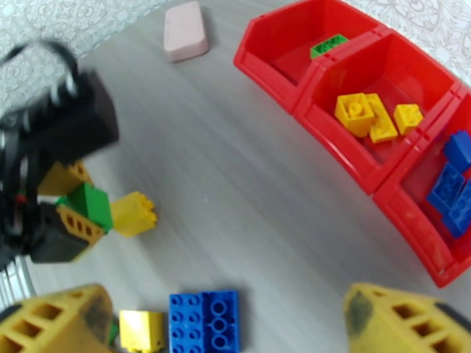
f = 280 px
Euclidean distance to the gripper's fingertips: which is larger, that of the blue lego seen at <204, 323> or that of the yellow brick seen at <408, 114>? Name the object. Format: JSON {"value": "yellow brick"}
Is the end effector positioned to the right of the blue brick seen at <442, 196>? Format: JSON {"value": false}
